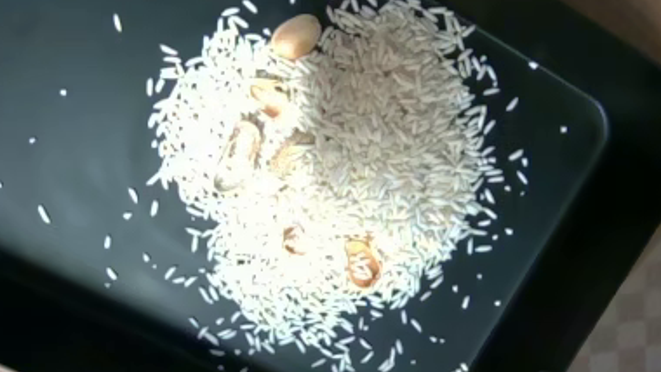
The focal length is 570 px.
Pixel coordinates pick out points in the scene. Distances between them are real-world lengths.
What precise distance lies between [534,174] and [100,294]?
0.580 ft

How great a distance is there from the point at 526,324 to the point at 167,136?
156 millimetres

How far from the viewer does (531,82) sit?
21.7 cm

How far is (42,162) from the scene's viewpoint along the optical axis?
21.0 centimetres

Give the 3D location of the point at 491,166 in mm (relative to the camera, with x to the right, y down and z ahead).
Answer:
(63, -8, 221)

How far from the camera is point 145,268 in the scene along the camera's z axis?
0.218 m

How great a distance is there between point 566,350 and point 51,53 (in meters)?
0.212

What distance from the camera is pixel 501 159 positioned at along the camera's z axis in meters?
0.221

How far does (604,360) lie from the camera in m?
0.237

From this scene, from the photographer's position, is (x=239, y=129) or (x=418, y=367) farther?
(x=418, y=367)

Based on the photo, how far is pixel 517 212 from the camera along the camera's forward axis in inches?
8.84

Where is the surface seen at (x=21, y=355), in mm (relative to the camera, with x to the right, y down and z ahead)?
(-102, 56, 186)

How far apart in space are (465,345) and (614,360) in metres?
0.067

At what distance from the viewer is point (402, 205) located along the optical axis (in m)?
0.215

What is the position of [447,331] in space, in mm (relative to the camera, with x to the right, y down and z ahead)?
(48, 60, 230)

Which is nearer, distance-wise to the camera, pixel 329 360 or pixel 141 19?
pixel 141 19

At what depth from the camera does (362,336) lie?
228 mm

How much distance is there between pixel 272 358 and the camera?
22.8 cm

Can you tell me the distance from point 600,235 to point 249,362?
0.145m

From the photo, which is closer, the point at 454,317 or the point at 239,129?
the point at 239,129
